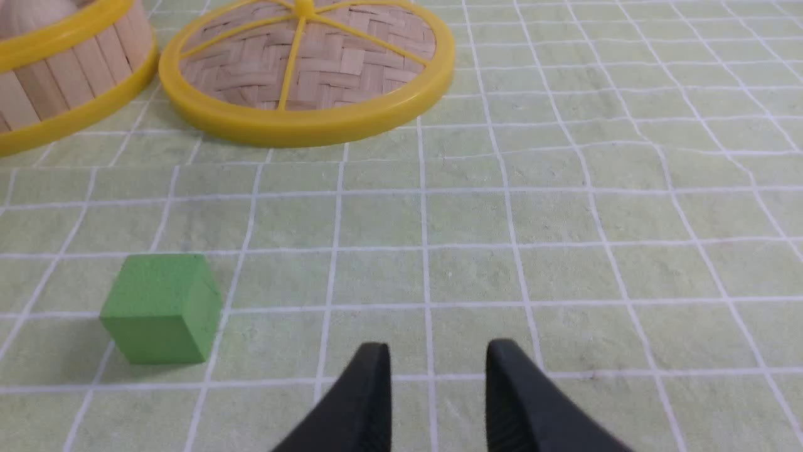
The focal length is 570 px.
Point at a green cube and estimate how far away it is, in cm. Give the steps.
Position in the image: (160, 314)
Opposite edges: (102, 309), (220, 309)
Apparent size = 220 − 102 = 118 px
Physical size ≈ 4.8 cm
Distance = focal length × physical size / apparent size = 570 × 4.8 / 118 = 23.2 cm
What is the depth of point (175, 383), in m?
0.242
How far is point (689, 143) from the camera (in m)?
0.362
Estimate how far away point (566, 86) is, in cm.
41.4
